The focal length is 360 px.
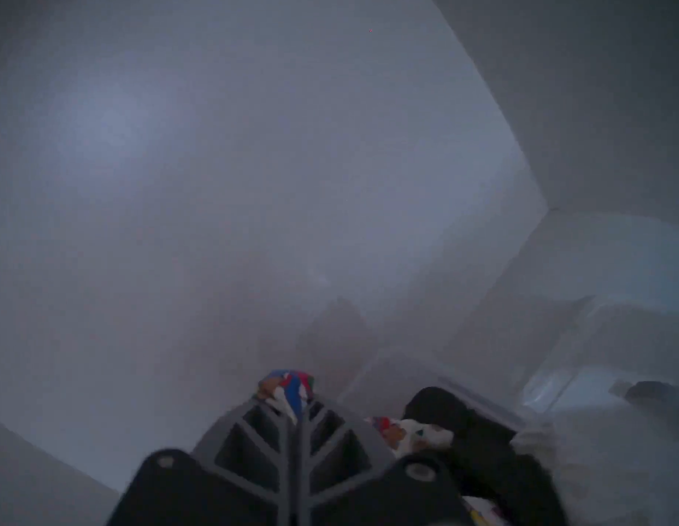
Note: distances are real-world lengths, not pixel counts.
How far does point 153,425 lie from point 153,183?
0.356 meters

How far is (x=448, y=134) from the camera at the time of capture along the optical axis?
0.649 meters

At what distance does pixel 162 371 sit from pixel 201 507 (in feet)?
1.604

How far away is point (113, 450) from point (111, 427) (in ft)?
0.131

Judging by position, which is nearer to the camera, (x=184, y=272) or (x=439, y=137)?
(x=184, y=272)

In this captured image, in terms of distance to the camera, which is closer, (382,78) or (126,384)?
(126,384)

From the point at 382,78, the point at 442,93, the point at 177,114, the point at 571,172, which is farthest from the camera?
the point at 571,172

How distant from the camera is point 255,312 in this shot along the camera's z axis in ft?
1.747

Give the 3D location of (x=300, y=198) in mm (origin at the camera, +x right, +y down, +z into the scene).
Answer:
(-56, -99, 539)

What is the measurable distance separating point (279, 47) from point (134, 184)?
0.278m

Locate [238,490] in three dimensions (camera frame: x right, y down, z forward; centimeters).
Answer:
(-2.1, 4.8, 6.8)

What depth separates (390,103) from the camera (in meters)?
0.587

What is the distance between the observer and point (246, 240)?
1.675 ft

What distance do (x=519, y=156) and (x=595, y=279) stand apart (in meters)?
0.284

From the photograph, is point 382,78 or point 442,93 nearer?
point 382,78

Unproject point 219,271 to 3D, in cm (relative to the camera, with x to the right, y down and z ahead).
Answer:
(-17.0, 0.9, 49.7)

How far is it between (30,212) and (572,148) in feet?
2.854

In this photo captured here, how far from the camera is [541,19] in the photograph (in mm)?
501

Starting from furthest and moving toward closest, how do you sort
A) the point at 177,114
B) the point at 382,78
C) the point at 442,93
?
the point at 442,93, the point at 382,78, the point at 177,114

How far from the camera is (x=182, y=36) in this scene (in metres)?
0.430

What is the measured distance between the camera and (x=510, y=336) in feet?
2.137

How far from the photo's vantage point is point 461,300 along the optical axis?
726 mm

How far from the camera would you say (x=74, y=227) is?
1.316 feet
